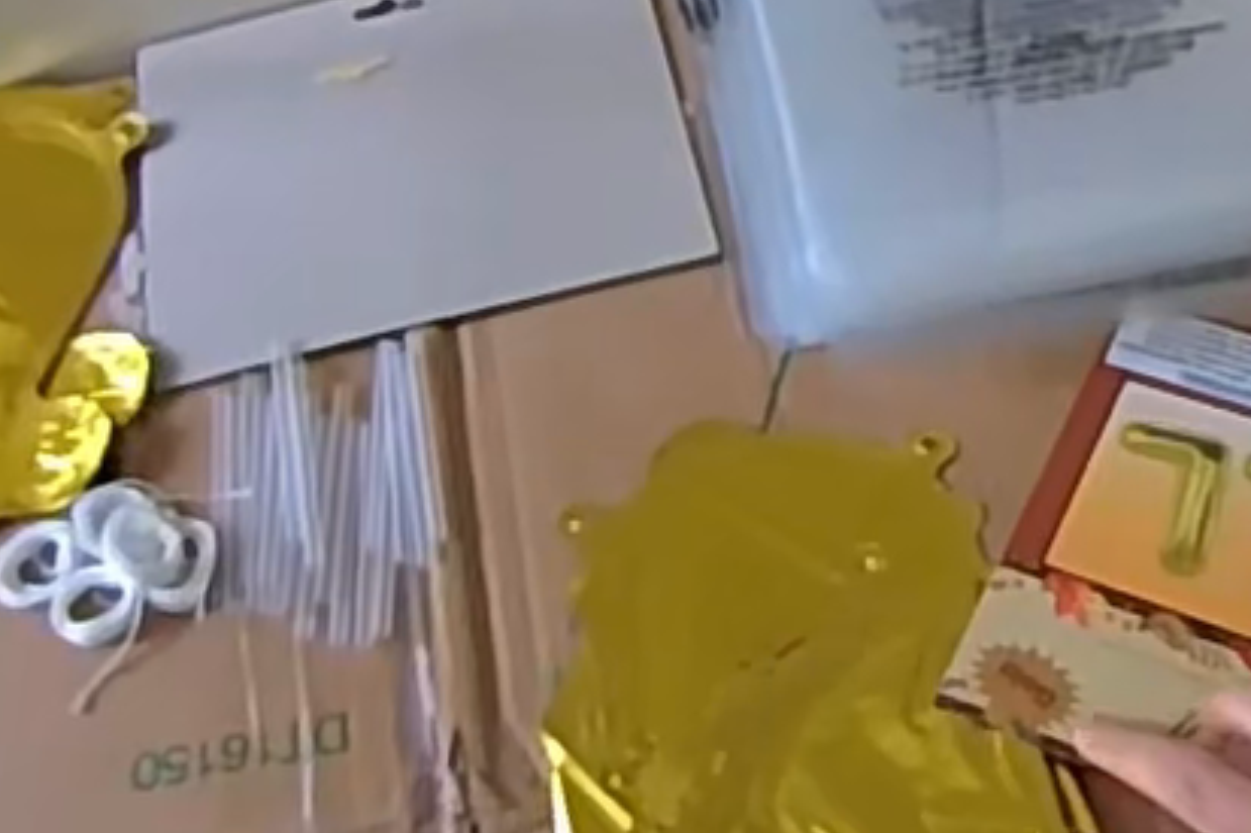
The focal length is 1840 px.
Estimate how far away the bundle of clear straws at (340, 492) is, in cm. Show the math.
Edges: (374, 345), (374, 644)
Real size: about 9.5 cm
Size in pixels = 644 - 345 = 299 px
Distance = focal length * real size / size in pixels = 1840 * 9.5 / 299 = 58.5 cm
